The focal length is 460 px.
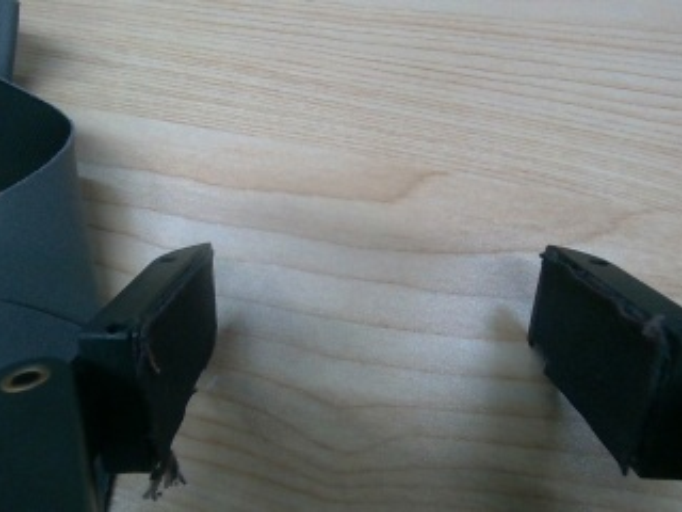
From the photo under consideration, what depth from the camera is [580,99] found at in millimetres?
146

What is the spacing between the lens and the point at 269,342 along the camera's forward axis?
0.109m

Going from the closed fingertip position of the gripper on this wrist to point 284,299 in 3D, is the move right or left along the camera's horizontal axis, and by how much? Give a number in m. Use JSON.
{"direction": "left", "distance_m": 0.019}

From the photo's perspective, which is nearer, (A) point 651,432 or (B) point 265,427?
(A) point 651,432

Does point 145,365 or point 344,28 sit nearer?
point 145,365

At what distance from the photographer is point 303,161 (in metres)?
0.133

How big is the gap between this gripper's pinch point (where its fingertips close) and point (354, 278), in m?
0.005

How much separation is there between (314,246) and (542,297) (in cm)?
5.6

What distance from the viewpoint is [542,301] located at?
0.091m

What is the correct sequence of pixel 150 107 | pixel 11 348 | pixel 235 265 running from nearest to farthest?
pixel 11 348 < pixel 235 265 < pixel 150 107

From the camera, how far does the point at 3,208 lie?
0.095 m

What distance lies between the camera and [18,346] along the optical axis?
8.8cm

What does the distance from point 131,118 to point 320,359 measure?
0.094 metres

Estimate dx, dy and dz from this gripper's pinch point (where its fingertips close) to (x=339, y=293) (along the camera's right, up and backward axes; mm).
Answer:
(-6, -3, -2)

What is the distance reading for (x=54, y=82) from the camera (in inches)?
5.72

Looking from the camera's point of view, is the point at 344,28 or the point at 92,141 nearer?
the point at 92,141

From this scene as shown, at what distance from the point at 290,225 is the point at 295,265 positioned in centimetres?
1.2

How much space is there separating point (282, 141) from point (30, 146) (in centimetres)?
6.7

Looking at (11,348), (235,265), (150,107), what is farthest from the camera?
(150,107)

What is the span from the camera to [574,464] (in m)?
0.099

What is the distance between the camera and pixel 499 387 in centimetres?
10.5

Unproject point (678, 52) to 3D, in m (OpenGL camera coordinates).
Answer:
(0.113, 0.068, -0.157)

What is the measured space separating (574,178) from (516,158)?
0.017 m

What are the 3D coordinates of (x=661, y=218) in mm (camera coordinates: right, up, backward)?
(87, 10, -127)

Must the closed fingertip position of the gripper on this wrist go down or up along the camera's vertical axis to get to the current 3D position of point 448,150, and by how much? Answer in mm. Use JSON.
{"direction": "up", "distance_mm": 37}

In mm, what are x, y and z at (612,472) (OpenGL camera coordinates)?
(57, -45, -98)

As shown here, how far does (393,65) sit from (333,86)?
0.071 feet
